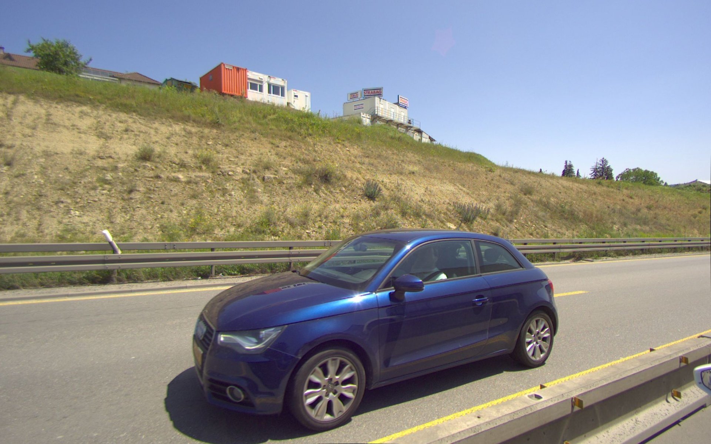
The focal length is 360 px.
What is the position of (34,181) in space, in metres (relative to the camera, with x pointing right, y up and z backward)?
(-10.69, 1.37, -12.05)

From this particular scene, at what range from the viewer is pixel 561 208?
2696 centimetres

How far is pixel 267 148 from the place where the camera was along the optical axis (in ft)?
64.2

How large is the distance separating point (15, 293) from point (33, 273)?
101cm

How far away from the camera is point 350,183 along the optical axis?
768 inches

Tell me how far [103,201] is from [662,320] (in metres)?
15.0

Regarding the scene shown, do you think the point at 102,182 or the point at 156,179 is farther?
the point at 156,179

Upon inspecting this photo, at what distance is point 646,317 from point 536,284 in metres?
3.45

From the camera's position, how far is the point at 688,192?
164 ft

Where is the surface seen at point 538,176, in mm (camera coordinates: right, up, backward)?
(16058, 4102, -32362)

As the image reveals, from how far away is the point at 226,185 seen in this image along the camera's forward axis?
15521 mm

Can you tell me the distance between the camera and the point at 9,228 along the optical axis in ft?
33.5

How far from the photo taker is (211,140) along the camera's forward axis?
60.2ft

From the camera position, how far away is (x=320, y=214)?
1580 centimetres

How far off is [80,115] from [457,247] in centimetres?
1925

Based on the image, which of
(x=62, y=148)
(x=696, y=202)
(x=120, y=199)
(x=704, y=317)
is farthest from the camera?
(x=696, y=202)

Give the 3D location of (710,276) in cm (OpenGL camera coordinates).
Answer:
(1060, -149, -1095)

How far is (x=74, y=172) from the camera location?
518 inches

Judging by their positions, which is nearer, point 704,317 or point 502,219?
point 704,317

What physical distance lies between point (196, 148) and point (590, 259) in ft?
58.4

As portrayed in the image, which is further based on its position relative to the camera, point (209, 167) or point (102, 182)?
point (209, 167)

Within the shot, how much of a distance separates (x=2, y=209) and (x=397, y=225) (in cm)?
1386

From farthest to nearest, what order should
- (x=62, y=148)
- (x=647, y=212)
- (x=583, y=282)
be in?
1. (x=647, y=212)
2. (x=62, y=148)
3. (x=583, y=282)
